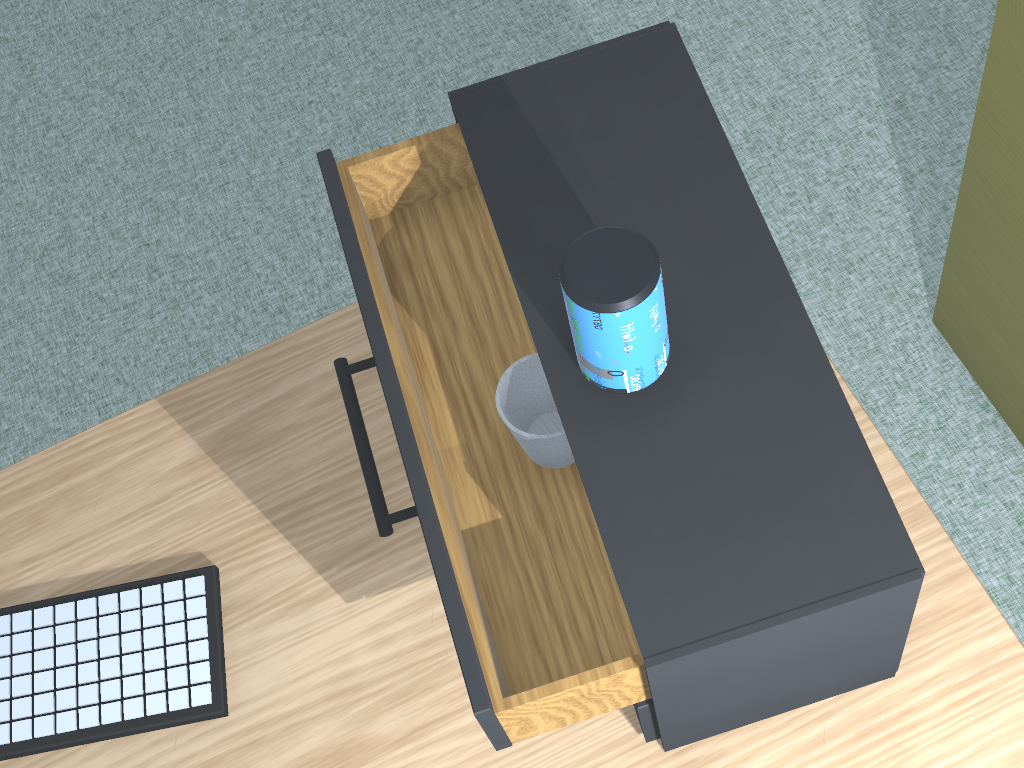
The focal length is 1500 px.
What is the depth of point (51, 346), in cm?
222.3
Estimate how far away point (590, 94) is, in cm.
118.8
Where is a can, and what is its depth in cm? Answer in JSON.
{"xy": [616, 308], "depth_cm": 95.6}
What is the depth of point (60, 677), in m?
1.246
